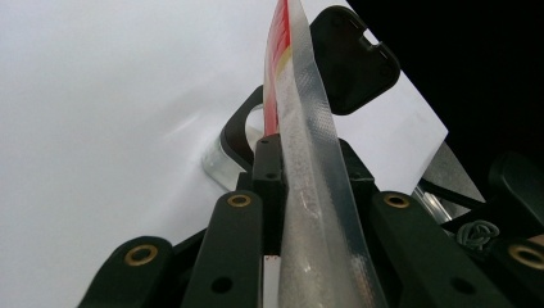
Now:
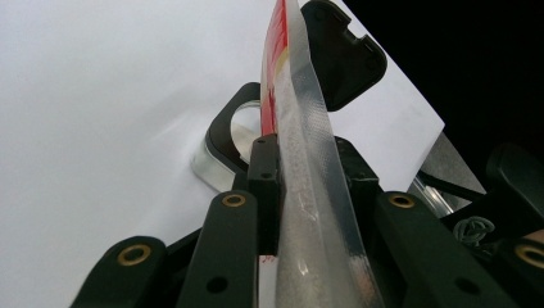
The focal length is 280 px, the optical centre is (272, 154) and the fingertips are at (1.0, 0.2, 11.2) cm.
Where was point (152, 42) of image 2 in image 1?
[165, 42]
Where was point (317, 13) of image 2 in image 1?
[335, 19]
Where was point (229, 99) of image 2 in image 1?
[244, 100]
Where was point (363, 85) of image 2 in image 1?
[376, 90]
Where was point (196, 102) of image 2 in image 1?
[209, 101]
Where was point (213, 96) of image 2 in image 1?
[225, 97]
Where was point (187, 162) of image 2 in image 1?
[199, 161]
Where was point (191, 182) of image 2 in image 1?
[202, 181]
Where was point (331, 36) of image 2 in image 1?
[347, 42]
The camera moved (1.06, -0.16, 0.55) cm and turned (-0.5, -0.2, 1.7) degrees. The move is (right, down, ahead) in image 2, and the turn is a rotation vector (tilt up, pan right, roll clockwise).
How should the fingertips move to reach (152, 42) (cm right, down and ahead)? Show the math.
In image 1: (165, 42)
Lens distortion: small, but there's too little parallax to triangulate reliably
Estimated depth ≈ 28.9 cm
Right of the camera = (x - centre x) * depth / focal length = (152 - 272) * 28.9 / 280 = -12.4 cm
Down from the camera = (y - centre y) * depth / focal length = (42 - 154) * 28.9 / 280 = -11.6 cm
Offset = (right, down, depth) - fingertips = (-12.4, -11.6, 28.9) - (1.0, 0.2, 11.2) = (-13.4, -11.8, 17.7) cm
Would the fingertips close on that exact spot? no
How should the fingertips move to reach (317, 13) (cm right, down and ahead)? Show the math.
In image 1: (335, 19)
Lens distortion: small
Without the rotation = (335, 19) rotated by (0.5, 0.2, -1.7) degrees = (332, 14)
Parallax in x = 332 - 317 = 15 px
Pixels from centre = 332 - 272 = 60 px
Depth = (focal length * move right - pixels from centre * move ahead) / parallax = (280 * 1.06 - 60 * 0.55) / 15 = (296.8 - 33) / 15 = 263.8 / 15 = 17.6 cm
Right of the camera = (x - centre x) * depth / focal length = (317 - 272) * 17.6 / 280 = 2.8 cm
Down from the camera = (y - centre y) * depth / focal length = (13 - 154) * 17.6 / 280 = -8.9 cm
Offset = (right, down, depth) - fingertips = (2.8, -8.9, 17.6) - (1.0, 0.2, 11.2) = (1.8, -9.1, 6.4) cm
Would the fingertips close on that exact spot? no
